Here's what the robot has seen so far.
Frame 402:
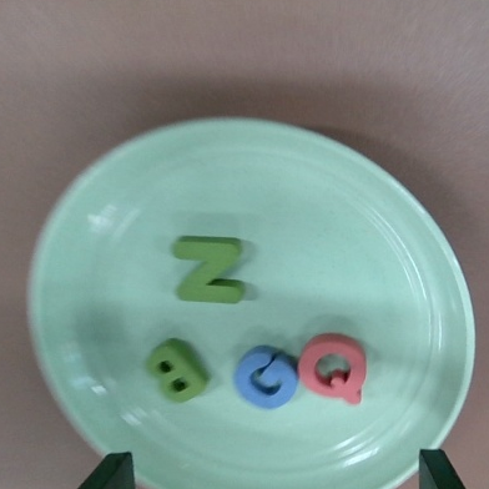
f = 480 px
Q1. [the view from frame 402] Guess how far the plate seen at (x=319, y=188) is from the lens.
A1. 206 mm.

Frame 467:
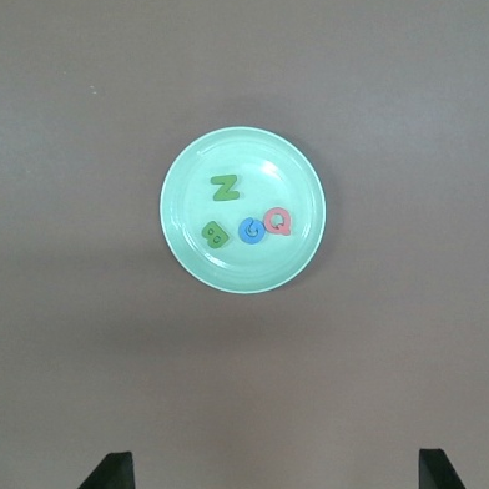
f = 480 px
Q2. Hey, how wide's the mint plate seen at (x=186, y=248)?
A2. Close to 199 mm.

